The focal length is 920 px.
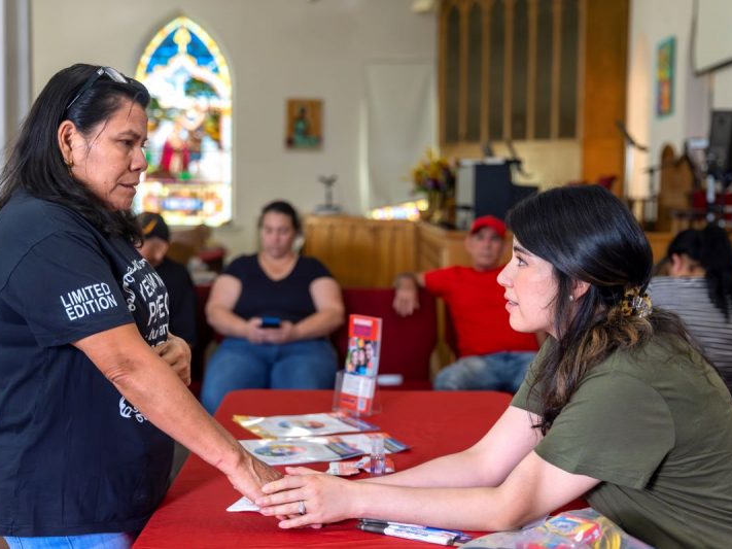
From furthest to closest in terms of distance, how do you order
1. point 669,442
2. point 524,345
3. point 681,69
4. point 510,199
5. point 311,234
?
1. point 311,234
2. point 681,69
3. point 510,199
4. point 524,345
5. point 669,442

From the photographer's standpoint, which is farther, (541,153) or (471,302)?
(541,153)

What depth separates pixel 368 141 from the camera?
11734mm

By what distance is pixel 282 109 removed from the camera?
1162 cm

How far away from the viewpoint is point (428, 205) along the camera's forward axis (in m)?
7.94

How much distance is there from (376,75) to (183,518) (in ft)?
34.5

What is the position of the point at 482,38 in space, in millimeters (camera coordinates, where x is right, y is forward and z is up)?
(1407, 11174, 2850)

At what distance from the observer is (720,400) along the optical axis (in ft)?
4.76

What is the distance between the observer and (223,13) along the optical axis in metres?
11.5

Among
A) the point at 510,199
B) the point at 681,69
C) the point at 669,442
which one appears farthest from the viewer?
the point at 681,69

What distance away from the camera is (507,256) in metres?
5.13

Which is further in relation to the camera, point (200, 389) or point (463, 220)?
point (463, 220)

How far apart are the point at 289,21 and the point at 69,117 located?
10307 mm

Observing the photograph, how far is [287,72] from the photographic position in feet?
38.0

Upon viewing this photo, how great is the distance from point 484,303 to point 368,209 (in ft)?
25.2

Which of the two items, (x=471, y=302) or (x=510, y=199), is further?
(x=510, y=199)

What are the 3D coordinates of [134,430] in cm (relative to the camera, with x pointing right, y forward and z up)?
(-41, 164, -28)

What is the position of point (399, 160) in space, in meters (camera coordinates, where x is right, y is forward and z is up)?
(0.43, 11.82, 1.46)

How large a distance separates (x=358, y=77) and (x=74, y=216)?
10.3 meters

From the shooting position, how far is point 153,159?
11902 mm

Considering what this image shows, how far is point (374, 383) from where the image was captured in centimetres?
243

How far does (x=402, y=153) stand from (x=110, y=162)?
1026 centimetres

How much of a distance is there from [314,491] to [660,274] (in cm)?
322
